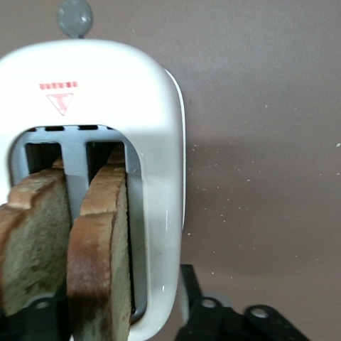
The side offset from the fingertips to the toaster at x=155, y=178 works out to 1.3cm to the right.
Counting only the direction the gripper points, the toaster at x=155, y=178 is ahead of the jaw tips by 0.9cm.
